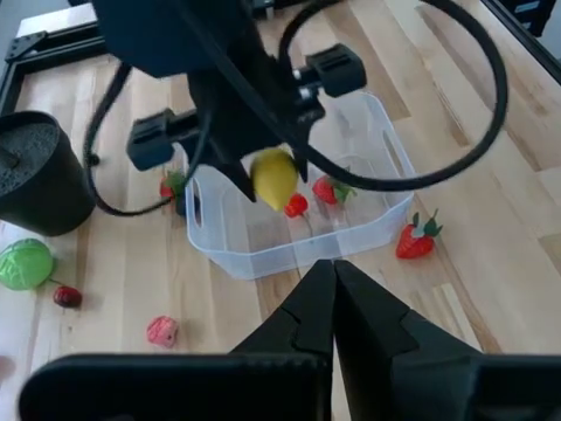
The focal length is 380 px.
If the strawberry at <416, 237> were moved farther out on its current side of the gripper, which way would it go in the image, right or left? -> right
If the camera had to face the strawberry at <416, 237> squarely, which way would it rotate, left or right? -> right
